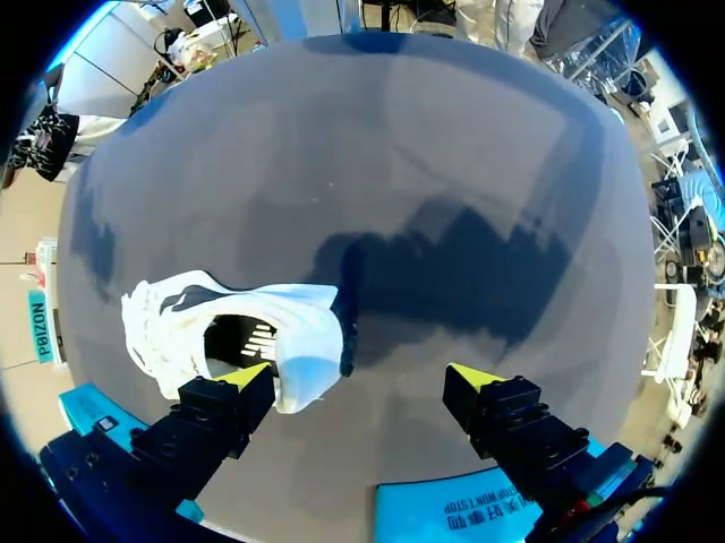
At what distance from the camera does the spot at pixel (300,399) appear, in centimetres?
11.6

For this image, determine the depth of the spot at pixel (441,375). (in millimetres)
219

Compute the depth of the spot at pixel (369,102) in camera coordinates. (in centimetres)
21.8

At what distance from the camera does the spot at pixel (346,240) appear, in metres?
0.222

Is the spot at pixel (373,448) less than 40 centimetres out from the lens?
yes

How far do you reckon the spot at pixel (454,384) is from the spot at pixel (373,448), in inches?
7.9

